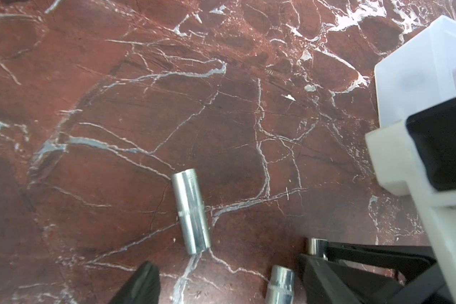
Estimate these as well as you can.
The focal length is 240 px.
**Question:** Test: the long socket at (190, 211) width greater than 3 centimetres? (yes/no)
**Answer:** no

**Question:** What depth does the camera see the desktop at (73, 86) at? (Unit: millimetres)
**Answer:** I'd say 154 millimetres.

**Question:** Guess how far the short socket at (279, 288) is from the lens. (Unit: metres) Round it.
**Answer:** Roughly 0.16 metres from the viewpoint.

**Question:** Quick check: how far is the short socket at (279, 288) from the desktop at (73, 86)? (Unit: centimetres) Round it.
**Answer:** 18 centimetres

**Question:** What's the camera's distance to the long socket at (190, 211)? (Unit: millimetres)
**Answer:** It's roughly 150 millimetres from the lens.

